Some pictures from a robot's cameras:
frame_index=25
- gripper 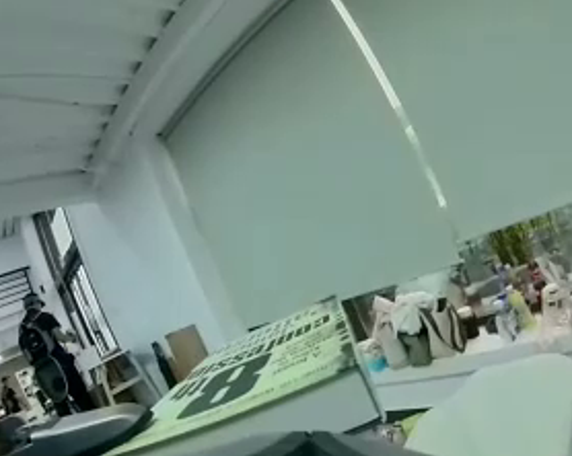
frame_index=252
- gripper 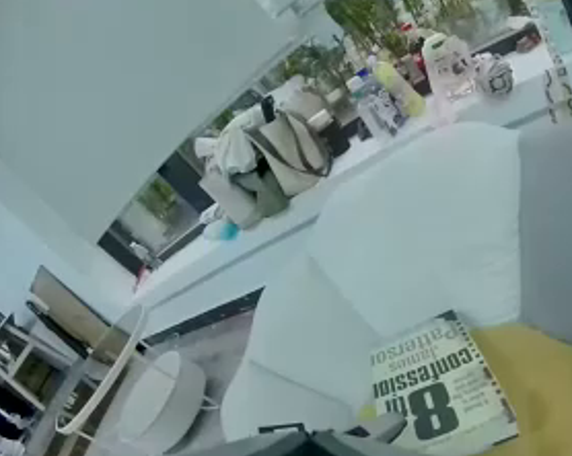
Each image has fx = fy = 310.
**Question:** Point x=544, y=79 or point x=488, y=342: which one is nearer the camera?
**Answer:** point x=488, y=342

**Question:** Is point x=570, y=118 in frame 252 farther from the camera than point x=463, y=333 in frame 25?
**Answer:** no

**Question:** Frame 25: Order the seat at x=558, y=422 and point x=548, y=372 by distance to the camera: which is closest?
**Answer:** seat at x=558, y=422

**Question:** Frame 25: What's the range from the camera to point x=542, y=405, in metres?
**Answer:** 0.66

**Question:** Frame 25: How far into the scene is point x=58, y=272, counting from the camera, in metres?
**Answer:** 3.64

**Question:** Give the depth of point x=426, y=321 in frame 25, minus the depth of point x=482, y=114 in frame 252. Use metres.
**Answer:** 0.58

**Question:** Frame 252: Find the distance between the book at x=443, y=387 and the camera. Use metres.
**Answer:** 0.38

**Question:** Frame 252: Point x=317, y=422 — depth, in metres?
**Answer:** 0.53

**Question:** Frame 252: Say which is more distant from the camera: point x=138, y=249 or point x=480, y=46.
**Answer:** point x=138, y=249

